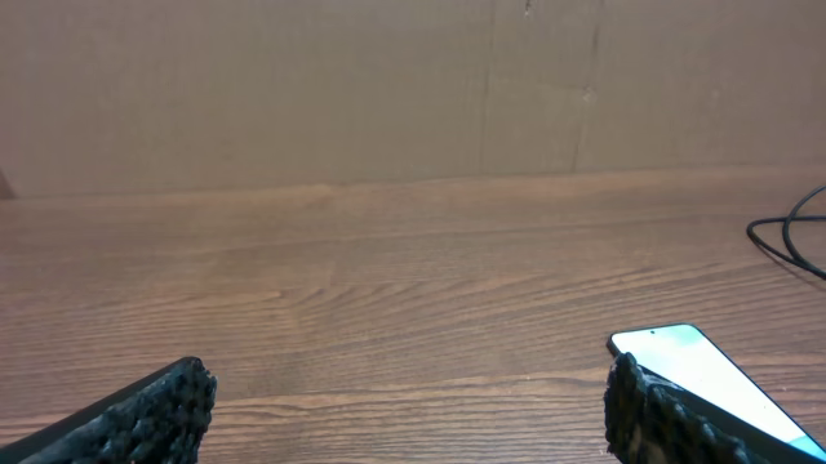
Q1. sideways offset the phone vs gripper
Report lengths in cm.
A1. right: 19.8

Q2. I want to know how far the phone is from the camera. Report lengths in cm. Digits only.
A2. 31.5

